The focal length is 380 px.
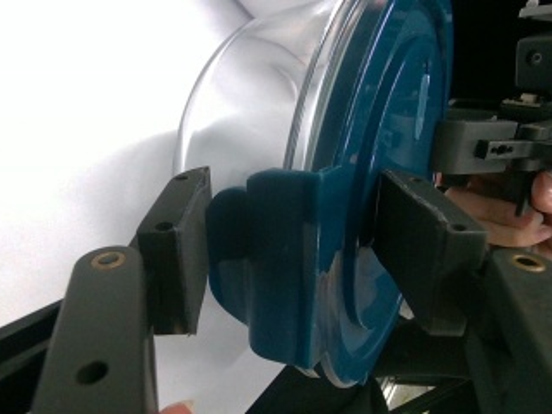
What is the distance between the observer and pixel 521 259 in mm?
73

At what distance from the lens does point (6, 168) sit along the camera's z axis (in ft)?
0.398

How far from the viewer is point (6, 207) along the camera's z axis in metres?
0.118

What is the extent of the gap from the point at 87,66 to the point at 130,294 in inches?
5.00

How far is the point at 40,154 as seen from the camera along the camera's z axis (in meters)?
0.131

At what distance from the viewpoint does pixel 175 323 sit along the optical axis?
8.2 centimetres

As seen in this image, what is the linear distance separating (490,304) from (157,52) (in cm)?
17.8

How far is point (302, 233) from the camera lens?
0.090 metres

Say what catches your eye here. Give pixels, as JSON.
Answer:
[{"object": "clear bowl wall", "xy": [250, 112]}]

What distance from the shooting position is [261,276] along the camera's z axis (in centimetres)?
9.7

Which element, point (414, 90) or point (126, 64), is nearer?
point (414, 90)

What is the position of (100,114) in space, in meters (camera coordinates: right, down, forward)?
(-0.072, -0.038, 0.152)

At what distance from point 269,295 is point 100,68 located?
0.125m

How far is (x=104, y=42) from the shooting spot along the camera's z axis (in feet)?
0.533

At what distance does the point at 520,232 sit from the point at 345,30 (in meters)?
0.199

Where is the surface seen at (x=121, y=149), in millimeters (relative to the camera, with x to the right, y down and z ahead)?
(-64, -24, 155)

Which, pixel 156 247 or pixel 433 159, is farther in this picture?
pixel 433 159

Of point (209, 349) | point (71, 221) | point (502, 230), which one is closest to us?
point (71, 221)
